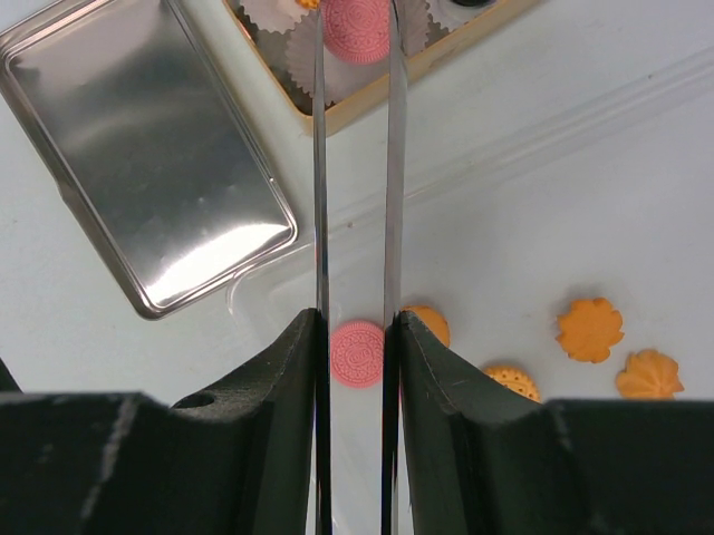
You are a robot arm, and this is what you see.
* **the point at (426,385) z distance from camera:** 86mm
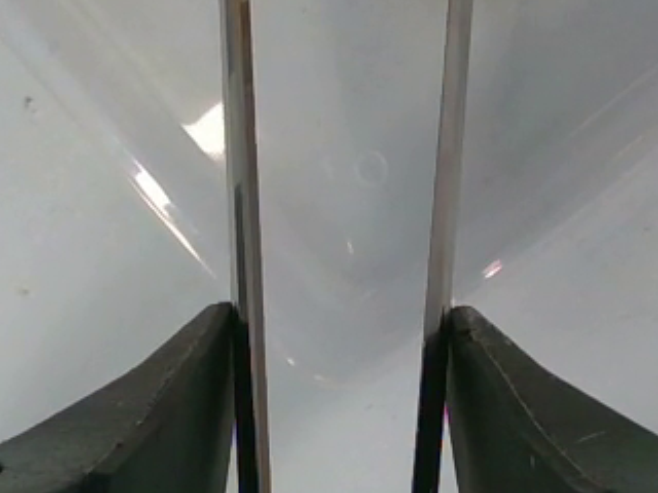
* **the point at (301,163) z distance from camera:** 257mm
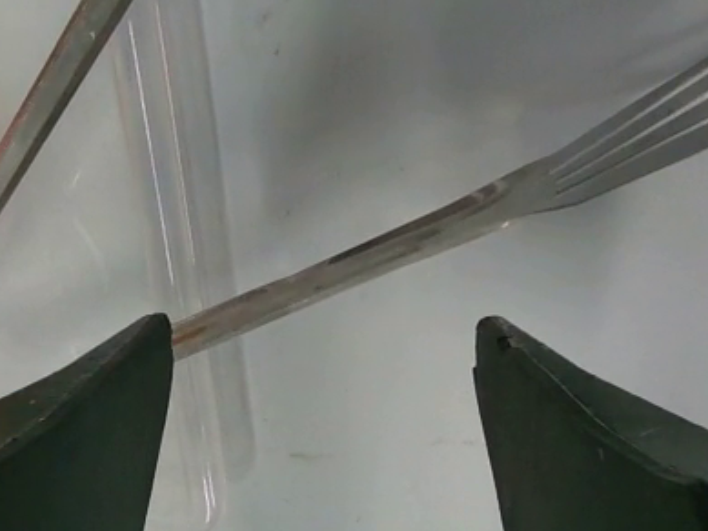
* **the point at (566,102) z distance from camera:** 155mm
